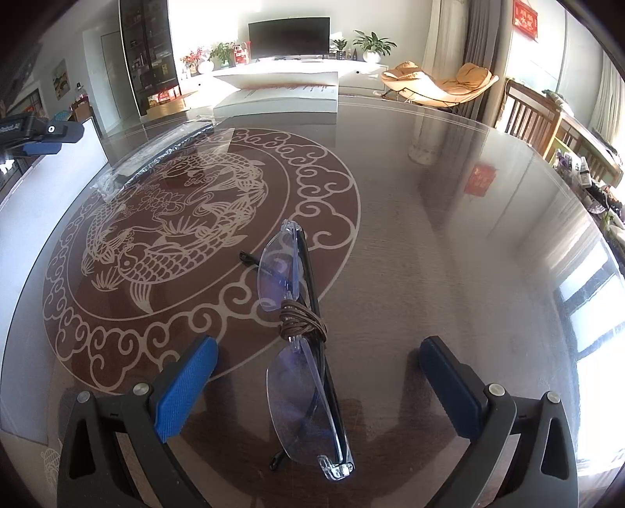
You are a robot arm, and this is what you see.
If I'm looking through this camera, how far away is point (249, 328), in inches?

4.8 in.

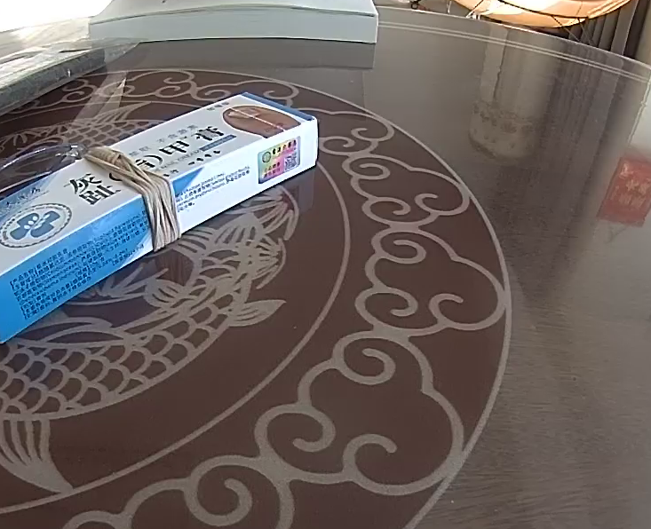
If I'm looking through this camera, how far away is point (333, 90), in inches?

11.7 in.

